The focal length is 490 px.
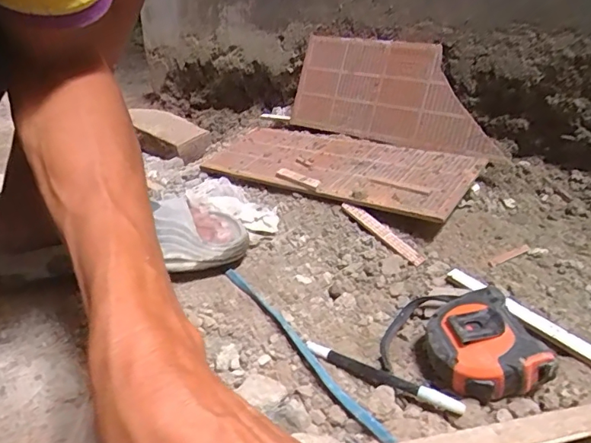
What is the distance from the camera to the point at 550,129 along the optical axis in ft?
2.318

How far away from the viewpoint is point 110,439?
0.648ft

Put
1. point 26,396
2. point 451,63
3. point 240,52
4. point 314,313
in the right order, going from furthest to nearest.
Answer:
1. point 240,52
2. point 451,63
3. point 314,313
4. point 26,396

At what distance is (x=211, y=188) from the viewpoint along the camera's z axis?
0.706 meters

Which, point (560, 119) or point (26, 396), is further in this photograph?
point (560, 119)

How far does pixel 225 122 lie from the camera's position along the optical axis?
1108mm

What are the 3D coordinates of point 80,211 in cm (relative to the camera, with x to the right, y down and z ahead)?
(-12.5, -0.6, 28.6)

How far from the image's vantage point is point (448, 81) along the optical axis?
0.730m

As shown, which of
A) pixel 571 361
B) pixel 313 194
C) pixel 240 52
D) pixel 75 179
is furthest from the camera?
pixel 240 52

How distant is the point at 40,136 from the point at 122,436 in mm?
214

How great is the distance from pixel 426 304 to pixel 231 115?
2.433 feet

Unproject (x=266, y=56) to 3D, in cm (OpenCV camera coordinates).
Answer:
(-5.6, -32.4, 96.6)

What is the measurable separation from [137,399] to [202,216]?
16.86 inches

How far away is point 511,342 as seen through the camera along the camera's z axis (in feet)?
1.286

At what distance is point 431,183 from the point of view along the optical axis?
624 mm

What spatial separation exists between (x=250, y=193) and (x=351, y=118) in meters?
0.224

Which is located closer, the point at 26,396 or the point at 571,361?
the point at 26,396

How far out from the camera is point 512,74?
68.5 cm

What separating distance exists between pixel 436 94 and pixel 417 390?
487 millimetres

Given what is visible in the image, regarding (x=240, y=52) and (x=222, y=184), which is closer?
(x=222, y=184)

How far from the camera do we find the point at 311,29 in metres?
0.870

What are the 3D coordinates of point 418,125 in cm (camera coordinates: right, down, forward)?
(18.7, -14.6, 74.7)

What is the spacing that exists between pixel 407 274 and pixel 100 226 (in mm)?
360
